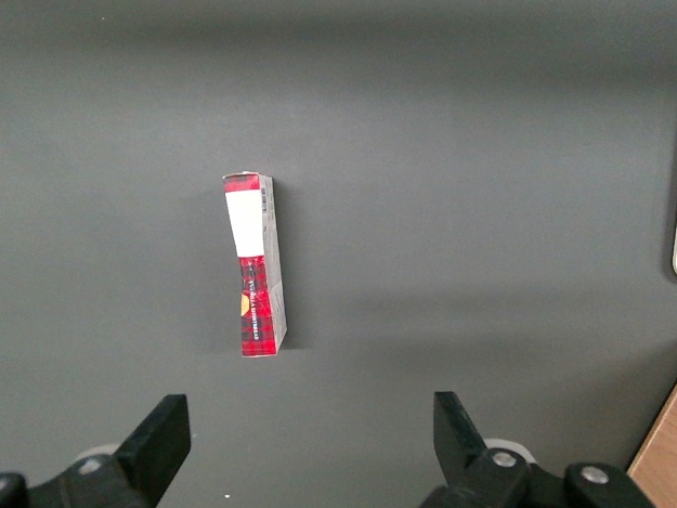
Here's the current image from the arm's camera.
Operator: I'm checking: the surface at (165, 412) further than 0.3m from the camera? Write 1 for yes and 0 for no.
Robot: 0
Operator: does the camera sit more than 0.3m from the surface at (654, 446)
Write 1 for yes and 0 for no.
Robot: 1
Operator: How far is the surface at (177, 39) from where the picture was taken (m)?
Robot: 0.489
